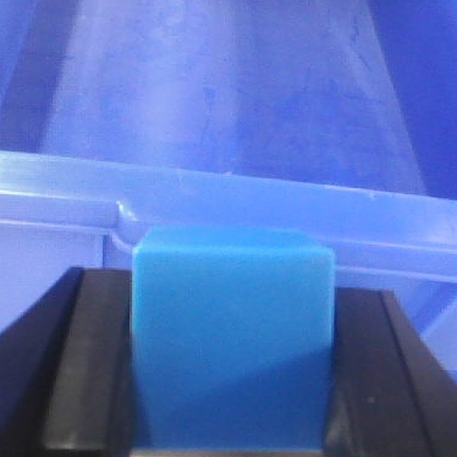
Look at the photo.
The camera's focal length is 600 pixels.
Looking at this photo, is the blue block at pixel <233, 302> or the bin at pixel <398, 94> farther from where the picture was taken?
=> The bin, I'd say.
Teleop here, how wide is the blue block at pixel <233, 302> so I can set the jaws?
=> 1.3 inches or so.
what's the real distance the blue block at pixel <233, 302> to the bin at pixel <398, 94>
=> Approximately 18.1 inches.
